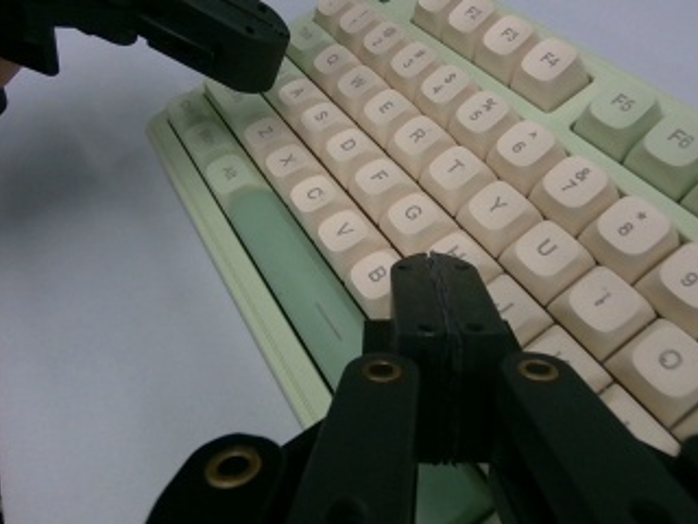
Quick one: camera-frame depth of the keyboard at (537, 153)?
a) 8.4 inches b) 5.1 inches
b
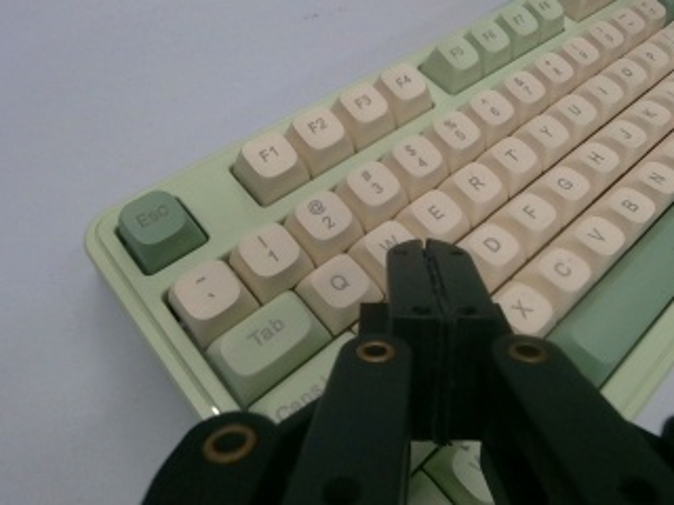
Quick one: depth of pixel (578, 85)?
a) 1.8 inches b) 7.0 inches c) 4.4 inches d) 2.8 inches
b
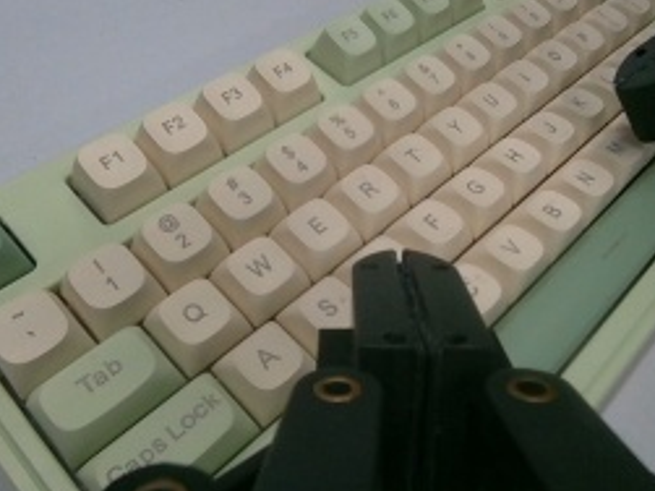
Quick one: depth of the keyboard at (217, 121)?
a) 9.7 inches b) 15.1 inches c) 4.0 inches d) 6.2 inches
d
